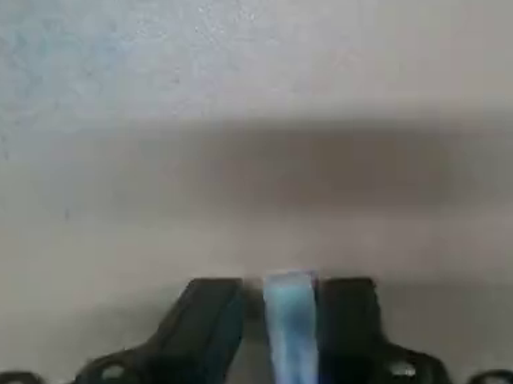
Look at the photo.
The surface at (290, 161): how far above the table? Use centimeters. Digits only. 0.0
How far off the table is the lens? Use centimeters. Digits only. 16.5
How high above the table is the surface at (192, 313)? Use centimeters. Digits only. 3.9
